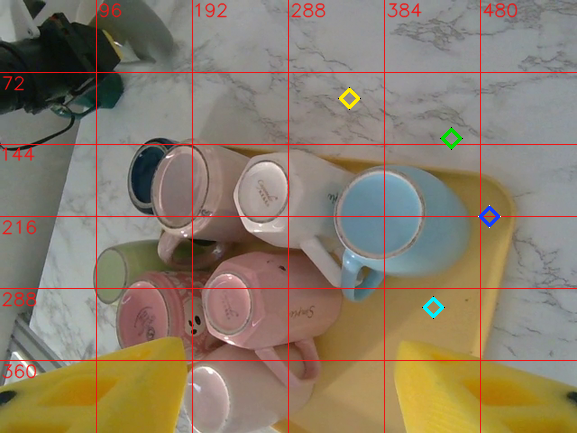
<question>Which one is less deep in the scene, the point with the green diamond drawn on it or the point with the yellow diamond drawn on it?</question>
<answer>the point with the green diamond drawn on it</answer>
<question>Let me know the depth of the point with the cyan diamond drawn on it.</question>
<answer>0.288 m</answer>
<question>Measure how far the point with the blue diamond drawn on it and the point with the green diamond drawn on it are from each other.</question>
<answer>0.073 m</answer>
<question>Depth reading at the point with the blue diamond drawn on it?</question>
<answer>0.273 m</answer>
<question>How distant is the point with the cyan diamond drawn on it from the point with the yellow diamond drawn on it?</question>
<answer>0.212 m</answer>
